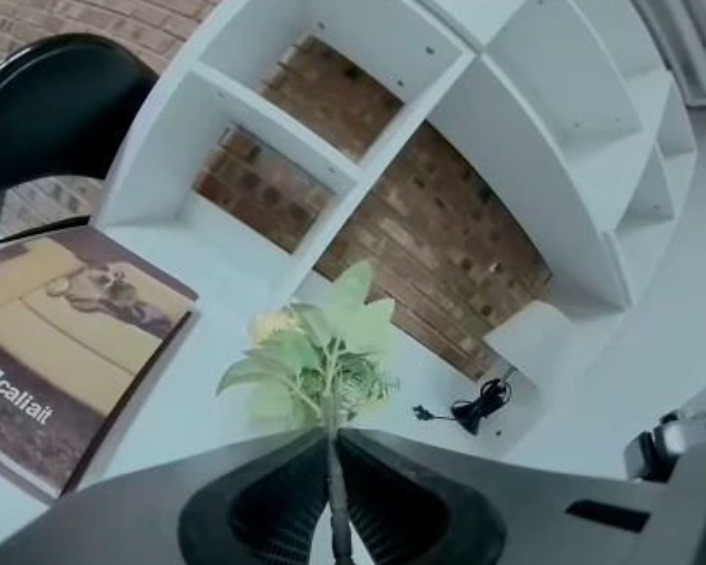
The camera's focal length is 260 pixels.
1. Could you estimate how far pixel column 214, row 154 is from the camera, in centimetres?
It's about 50.1 centimetres away.
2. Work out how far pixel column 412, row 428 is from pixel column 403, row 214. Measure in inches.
They're about 18.3 inches apart.
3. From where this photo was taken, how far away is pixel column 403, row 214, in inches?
Pixel column 403, row 214 sits about 24.5 inches away.
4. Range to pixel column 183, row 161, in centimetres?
Close to 35.2 centimetres.
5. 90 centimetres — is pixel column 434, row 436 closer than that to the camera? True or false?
true
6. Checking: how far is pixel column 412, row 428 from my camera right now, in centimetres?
39.0 centimetres from the camera.
